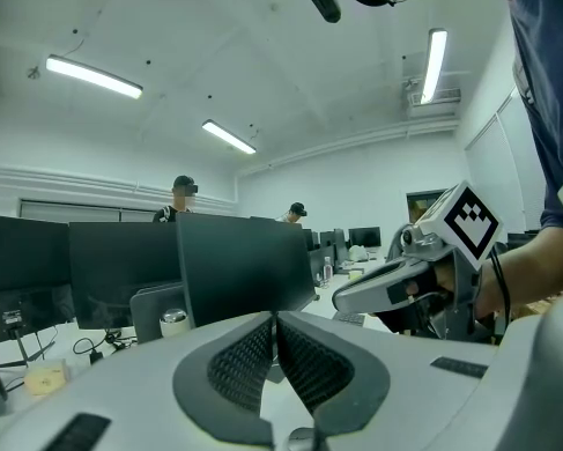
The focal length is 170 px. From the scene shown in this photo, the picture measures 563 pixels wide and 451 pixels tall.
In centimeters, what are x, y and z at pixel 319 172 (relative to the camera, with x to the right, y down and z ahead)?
(82.0, -112.5, 362.5)

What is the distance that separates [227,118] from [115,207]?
2630 millimetres

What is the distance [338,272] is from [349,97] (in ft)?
9.980

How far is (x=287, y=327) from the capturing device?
9.2 cm

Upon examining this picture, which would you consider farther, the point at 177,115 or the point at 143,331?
the point at 177,115

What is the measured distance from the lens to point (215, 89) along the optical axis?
7.357 feet

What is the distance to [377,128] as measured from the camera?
286.9 centimetres

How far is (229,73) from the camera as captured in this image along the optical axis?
2009mm

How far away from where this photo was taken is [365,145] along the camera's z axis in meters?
3.228

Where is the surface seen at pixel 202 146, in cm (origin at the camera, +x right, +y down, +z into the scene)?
(-178.4, -183.4, 358.0)

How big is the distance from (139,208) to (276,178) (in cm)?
297.2

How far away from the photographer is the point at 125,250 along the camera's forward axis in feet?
1.525

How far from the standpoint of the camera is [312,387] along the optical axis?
0.227 feet

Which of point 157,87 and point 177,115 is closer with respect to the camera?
point 157,87

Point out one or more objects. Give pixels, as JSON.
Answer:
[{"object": "mouse", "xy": [303, 441]}]

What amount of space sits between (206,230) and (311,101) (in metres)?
3.345

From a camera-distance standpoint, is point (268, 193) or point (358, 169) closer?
point (358, 169)

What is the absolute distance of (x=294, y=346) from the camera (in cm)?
8.5
